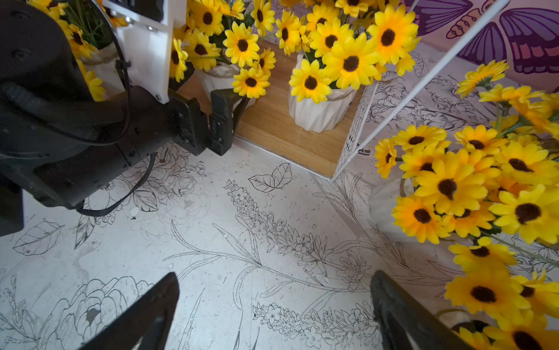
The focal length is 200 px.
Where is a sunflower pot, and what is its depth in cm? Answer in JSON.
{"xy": [317, 117], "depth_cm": 27.2}
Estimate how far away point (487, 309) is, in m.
0.119
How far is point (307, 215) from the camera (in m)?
0.277
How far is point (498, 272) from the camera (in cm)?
13.3
